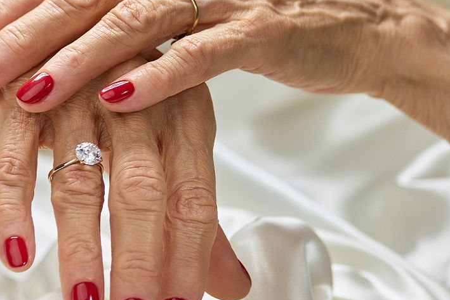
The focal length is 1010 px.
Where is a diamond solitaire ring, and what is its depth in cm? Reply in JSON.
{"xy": [82, 158], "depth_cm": 33.4}
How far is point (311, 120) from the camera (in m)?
0.556
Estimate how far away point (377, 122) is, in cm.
54.9
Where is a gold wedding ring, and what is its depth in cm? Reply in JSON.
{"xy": [194, 9], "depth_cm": 37.5}
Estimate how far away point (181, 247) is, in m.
0.324
